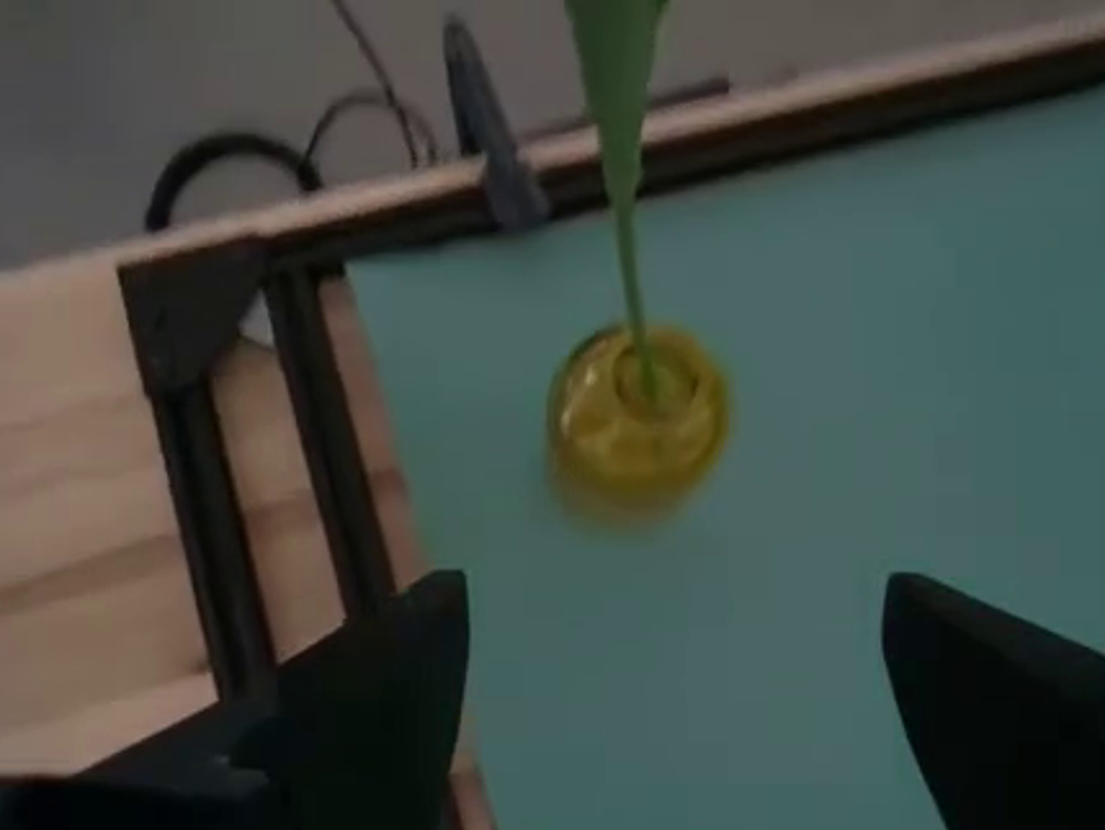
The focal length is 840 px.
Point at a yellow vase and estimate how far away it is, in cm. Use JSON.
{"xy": [637, 442], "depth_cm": 27.7}
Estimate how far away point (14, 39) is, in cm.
135.5
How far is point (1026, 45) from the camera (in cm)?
41.8
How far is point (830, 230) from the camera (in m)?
0.40
